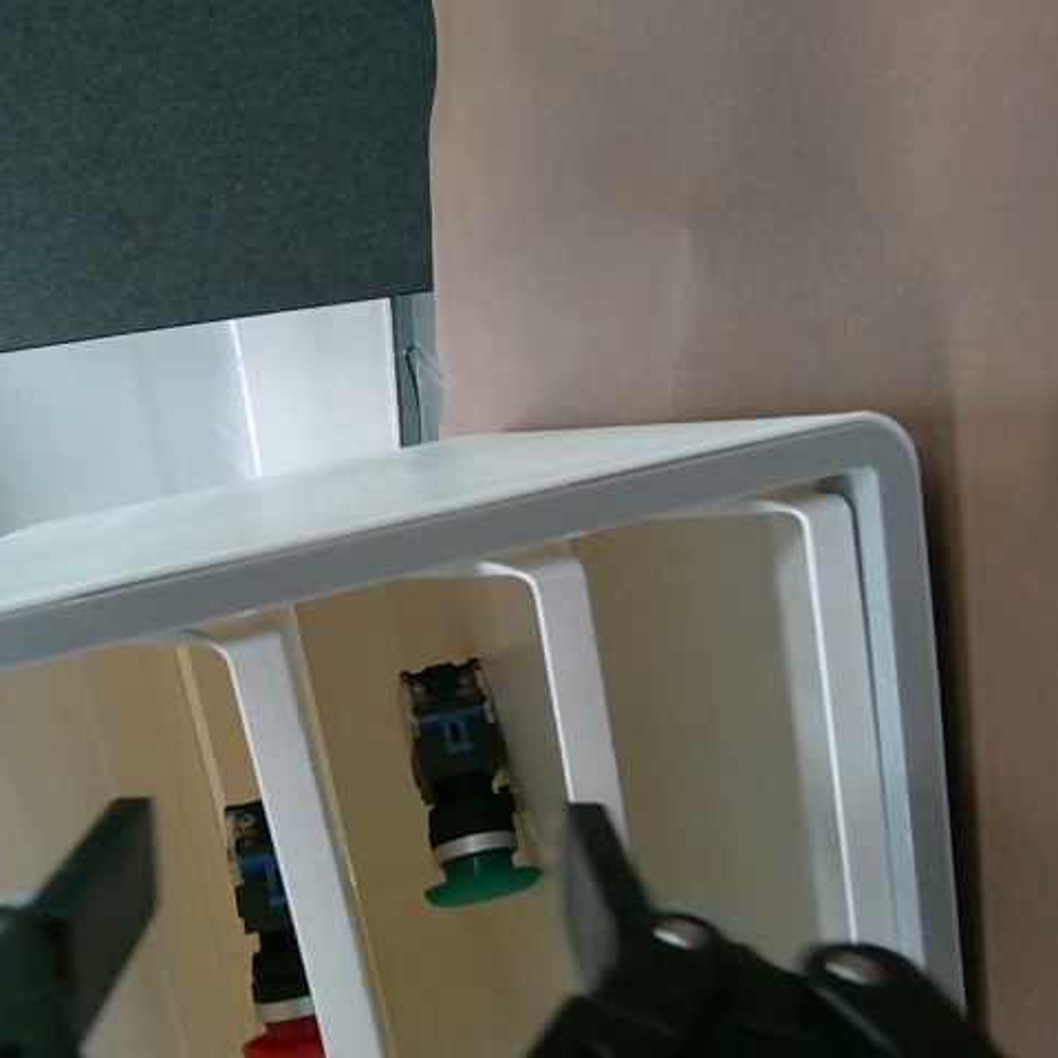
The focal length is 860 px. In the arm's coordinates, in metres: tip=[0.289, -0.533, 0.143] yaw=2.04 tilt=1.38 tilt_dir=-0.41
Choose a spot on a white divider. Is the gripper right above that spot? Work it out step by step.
White divider: at (296, 750)
Spot straight below the gripper: (1010, 692)
Offset right in the picture ~ -0.025 m
Offset up in the picture ~ 0.005 m, ignoring height (the point only appears below the landing spot because of the viewpoint)
Picture right, in the arm's axes = (cos(yaw), sin(yaw)) = (cos(2.04), sin(2.04)) = (-0.452, 0.892)
Picture up, in the arm's axes = (-sin(yaw), cos(yaw)) = (-0.892, -0.452)
Move = offset right * picture right + offset up * picture up = -0.025 * (-0.452, 0.892) + 0.005 * (-0.892, -0.452) = (0.007, -0.025) m
Target = tip + move = (0.289, -0.533) + (0.007, -0.025) = (0.296, -0.558) m
Length of the move = sqrt(0.007**2 + (-0.025)**2) = 0.026 m
Lined up (within 0.02 m)? 0.026 >= 0.02, so no
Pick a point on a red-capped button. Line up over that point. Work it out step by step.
Red-capped button: at (258, 968)
Spot straight below the gripper: (1010, 692)
Offset right in the picture ~ -0.032 m
Offset up in the picture ~ -0.118 m
Picture right, in the arm's axes = (cos(yaw), sin(yaw)) = (cos(2.04), sin(2.04)) = (-0.452, 0.892)
Picture up, in the arm's axes = (-sin(yaw), cos(yaw)) = (-0.892, -0.452)
Move = offset right * picture right + offset up * picture up = -0.032 * (-0.452, 0.892) + (-0.118) * (-0.892, -0.452) = (0.120, 0.025) m
Target = tip + move = (0.289, -0.533) + (0.120, 0.025) = (0.409, -0.508) m
Length of the move = sqrt(0.120**2 + 0.025**2) = 0.123 m
Already lined up (within 0.02 m)? 0.123 >= 0.02, so no
